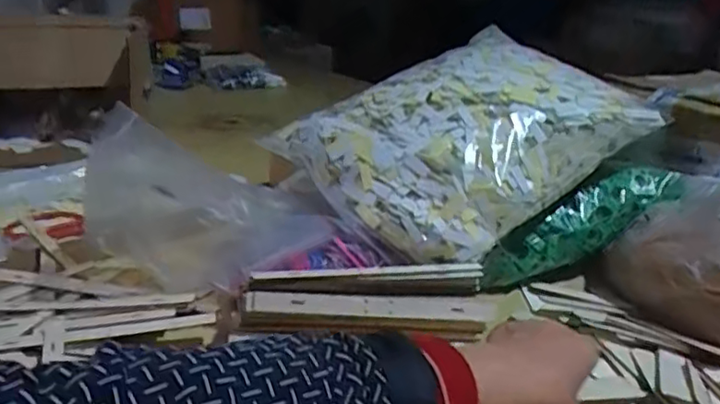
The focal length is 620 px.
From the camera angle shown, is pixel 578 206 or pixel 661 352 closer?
pixel 661 352

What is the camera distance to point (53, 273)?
603 millimetres

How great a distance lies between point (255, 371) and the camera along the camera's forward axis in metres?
0.292

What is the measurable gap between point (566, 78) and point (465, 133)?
0.452 feet

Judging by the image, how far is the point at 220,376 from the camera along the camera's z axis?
0.911 ft

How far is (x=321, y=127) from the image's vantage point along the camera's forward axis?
635 millimetres

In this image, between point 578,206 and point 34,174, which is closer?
point 578,206

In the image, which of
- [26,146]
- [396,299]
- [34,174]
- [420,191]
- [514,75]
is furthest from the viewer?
[26,146]

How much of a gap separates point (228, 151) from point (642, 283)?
89.7 cm

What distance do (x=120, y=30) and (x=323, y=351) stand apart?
2.852 ft

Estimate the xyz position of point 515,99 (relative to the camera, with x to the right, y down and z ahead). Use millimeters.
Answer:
(156, -103, 624)

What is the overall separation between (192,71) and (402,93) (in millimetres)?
1095

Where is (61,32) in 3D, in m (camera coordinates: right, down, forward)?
(-0.489, -0.277, 1.017)

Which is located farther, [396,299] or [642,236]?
[642,236]

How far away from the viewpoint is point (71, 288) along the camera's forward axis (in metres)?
0.588

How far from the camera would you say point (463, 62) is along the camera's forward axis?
2.175 ft

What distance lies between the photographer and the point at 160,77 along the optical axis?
1.540 metres

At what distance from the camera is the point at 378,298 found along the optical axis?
0.506m

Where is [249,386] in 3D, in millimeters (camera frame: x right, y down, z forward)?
(-50, 85, 284)

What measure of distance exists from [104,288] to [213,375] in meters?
0.347

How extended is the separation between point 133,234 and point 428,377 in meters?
0.501

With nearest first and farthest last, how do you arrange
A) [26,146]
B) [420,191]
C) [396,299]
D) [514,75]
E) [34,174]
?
[396,299]
[420,191]
[514,75]
[34,174]
[26,146]

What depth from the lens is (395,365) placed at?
348 millimetres
